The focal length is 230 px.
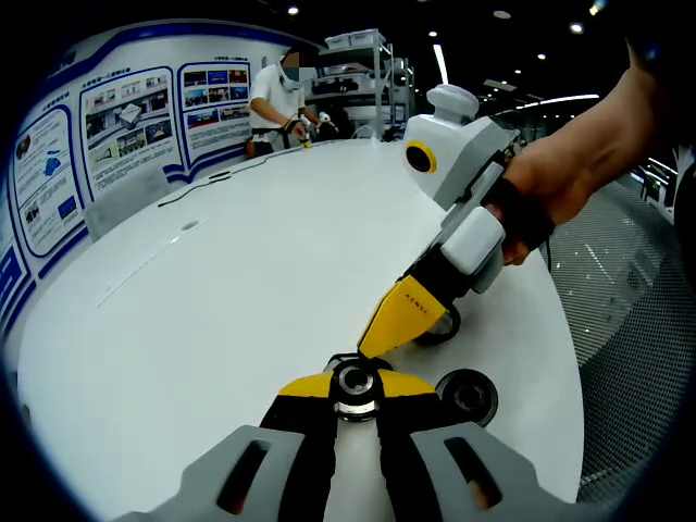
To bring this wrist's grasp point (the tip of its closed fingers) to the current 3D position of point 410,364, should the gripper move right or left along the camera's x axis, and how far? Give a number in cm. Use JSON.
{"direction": "right", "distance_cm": 3.7}

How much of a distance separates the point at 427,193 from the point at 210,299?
0.768 feet

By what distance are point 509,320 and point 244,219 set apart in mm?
414

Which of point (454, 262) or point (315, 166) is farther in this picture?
point (315, 166)

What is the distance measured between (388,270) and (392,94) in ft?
10.24

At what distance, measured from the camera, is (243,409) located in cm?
12.0

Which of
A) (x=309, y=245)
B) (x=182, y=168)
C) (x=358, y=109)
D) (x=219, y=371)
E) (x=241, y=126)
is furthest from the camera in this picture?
(x=358, y=109)

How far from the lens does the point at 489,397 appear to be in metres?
0.10

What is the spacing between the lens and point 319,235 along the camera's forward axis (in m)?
0.30

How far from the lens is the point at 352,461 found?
0.314 feet

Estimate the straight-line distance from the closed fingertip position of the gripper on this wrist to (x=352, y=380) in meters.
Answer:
0.01

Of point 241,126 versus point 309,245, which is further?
point 241,126

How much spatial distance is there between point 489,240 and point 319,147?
4.307ft

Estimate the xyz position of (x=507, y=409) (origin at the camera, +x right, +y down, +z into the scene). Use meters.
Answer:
(0.104, 0.096, 0.107)

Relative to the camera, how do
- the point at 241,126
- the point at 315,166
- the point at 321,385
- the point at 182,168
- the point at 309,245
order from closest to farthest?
the point at 321,385 → the point at 309,245 → the point at 315,166 → the point at 182,168 → the point at 241,126

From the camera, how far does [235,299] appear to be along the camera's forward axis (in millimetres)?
208

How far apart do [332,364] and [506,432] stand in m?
0.13

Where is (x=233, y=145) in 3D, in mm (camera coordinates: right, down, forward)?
(-1312, -1341, 2032)

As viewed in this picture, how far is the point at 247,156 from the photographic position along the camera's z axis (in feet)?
7.42

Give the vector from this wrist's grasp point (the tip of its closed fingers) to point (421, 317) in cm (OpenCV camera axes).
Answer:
(3.1, -3.4, -0.6)

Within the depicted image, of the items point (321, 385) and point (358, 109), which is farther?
point (358, 109)

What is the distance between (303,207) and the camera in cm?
39.6

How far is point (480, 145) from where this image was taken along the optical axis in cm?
11.5

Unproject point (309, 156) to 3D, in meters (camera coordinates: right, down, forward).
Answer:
(-0.191, -0.491, 0.924)

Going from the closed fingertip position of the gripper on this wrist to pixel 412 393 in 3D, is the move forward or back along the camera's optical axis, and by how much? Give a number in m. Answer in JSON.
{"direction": "back", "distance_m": 0.035}

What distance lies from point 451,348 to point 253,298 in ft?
0.60

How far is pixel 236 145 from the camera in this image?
2.07 metres
